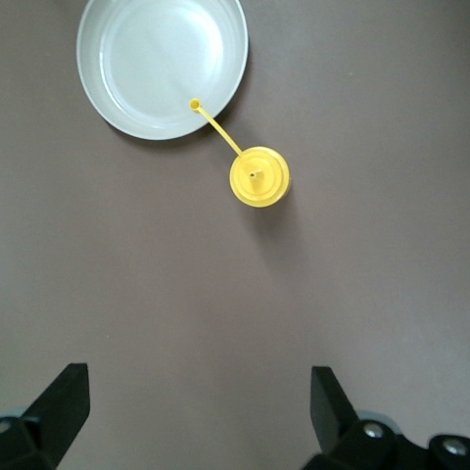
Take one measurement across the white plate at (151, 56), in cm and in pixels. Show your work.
True size ~ 19.4 cm
Edges: (78, 70), (243, 70)
Apparent size = 243 - 78 = 165 px
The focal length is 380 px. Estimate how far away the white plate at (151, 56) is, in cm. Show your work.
Depth = focal length * true size / apparent size = 380 * 19.4 / 165 = 44.7 cm
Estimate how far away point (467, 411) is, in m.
0.43
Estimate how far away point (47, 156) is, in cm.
48.5
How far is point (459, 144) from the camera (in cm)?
40.0
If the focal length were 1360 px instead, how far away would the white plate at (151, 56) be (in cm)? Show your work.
Depth = focal length * true size / apparent size = 1360 * 19.4 / 165 = 159.9 cm
